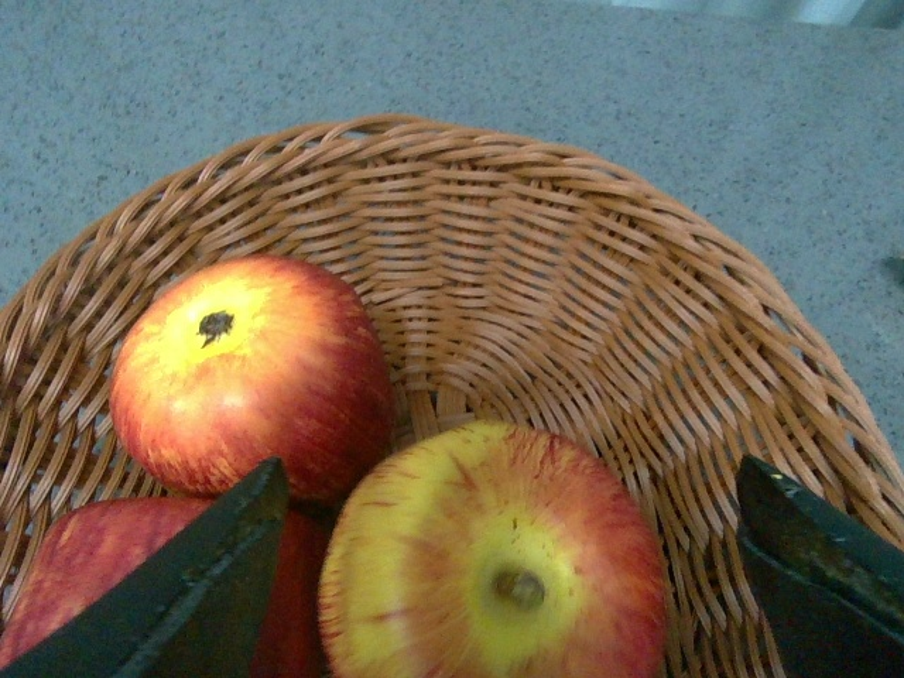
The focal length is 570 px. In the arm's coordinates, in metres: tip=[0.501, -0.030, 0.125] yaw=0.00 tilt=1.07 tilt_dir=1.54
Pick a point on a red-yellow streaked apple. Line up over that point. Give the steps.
Red-yellow streaked apple: pixel (495, 567)
Going straight down, the gripper lands at: (486, 498)
Gap right in the image ≈ 0.001 m
Gap up in the image ≈ -0.014 m
Image right, in the arm's axes = (cos(yaw), sin(yaw)) = (cos(0.00), sin(0.00)) = (1.000, 0.000)
Image up, in the arm's axes = (-sin(yaw), cos(yaw)) = (0.000, 1.000)
Move = gap right × image right + gap up × image up = 0.001 × (1.000, 0.000) + (-0.014) × (0.000, 1.000) = (0.001, -0.014) m
Target = tip + move = (0.501, -0.030) + (0.001, -0.014) = (0.502, -0.044) m
Distance to move = √(0.001² + (-0.014)²) = 0.014 m
Lined up before the move (within 0.02 m)? 0.014 < 0.02, so yes
